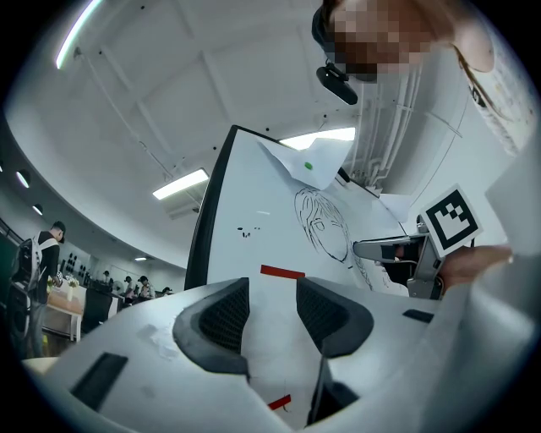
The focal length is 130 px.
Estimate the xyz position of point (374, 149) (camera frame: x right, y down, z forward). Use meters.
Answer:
(2.033, -1.356, 1.998)

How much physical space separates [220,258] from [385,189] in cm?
373.2

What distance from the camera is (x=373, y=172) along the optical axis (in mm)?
2105

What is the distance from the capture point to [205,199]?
0.159m

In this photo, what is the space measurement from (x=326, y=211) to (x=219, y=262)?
0.248 metres

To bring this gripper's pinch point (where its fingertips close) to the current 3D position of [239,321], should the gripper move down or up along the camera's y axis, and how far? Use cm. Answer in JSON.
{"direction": "down", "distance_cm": 3.8}

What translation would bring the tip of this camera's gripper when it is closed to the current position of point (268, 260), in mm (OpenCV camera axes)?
(-14, 0, 43)

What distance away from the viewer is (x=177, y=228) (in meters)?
3.451

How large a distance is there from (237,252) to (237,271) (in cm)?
2.2

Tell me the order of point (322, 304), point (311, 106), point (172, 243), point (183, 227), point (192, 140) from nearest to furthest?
point (322, 304) < point (311, 106) < point (192, 140) < point (172, 243) < point (183, 227)

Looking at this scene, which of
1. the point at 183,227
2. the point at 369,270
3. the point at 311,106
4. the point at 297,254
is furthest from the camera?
the point at 183,227

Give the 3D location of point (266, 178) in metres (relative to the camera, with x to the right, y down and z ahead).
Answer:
(-0.012, -0.076, 0.251)

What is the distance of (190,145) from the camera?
2029mm

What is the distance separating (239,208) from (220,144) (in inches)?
100.85

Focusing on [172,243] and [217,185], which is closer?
[217,185]

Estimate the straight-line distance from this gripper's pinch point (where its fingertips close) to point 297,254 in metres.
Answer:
0.071

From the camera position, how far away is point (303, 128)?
6.754 feet

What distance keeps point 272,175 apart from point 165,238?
170.20 inches

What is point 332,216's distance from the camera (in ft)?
0.925

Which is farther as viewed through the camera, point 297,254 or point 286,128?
point 286,128

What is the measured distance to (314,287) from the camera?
0.089 meters

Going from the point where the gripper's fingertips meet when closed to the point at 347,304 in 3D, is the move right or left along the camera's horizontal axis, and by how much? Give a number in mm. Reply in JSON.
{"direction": "right", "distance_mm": 37}

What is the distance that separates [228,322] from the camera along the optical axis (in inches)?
2.99

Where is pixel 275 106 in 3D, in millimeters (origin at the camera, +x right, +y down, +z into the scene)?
(37, -1799, 1699)

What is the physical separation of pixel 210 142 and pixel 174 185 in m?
1.030

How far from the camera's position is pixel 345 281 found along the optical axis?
0.608 feet

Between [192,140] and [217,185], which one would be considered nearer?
[217,185]
